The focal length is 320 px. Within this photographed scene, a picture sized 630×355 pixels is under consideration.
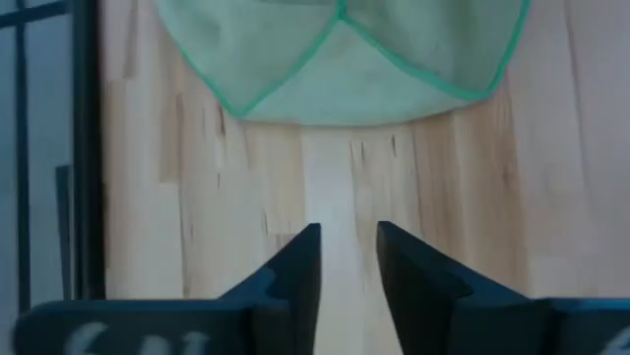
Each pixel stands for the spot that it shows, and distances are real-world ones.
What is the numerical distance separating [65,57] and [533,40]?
1.546 feet

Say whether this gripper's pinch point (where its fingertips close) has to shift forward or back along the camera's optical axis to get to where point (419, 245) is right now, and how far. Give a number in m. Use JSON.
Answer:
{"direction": "back", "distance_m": 0.024}

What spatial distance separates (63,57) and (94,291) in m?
0.264

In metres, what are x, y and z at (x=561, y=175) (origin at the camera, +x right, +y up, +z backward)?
(0.185, 0.004, -0.240)

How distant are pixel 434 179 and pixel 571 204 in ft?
0.327

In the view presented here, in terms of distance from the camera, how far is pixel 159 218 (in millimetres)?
323

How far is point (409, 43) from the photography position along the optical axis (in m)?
0.273

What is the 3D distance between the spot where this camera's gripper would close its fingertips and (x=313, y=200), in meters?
0.176

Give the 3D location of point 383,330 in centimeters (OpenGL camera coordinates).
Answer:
(5.5, -12.5, -26.5)

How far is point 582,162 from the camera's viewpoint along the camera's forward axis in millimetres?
237

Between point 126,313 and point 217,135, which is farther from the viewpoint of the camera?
point 217,135

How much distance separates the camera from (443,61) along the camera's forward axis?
0.265 metres

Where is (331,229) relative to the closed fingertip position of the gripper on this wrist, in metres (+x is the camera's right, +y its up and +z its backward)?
(0.001, -0.023, -0.171)

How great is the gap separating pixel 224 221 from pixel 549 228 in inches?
10.76

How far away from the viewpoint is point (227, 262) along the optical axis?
0.302 metres

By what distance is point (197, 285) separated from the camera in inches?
12.15

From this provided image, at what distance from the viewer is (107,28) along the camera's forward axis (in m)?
0.353

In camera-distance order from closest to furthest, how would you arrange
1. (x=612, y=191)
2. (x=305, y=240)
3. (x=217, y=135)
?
(x=305, y=240) < (x=612, y=191) < (x=217, y=135)

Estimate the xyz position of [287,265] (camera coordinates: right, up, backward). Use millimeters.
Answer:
(-7, -19, -72)

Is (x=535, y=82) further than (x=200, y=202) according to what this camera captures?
No

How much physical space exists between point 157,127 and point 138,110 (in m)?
0.032

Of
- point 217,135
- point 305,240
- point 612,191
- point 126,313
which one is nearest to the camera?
point 126,313

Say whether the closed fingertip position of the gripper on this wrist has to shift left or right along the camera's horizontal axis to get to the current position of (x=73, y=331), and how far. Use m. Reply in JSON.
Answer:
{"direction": "left", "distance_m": 0.038}

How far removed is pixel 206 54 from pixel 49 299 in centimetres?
31.4

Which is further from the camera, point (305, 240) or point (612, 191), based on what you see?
point (612, 191)

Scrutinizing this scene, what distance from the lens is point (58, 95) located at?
14.13 inches

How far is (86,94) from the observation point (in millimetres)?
338
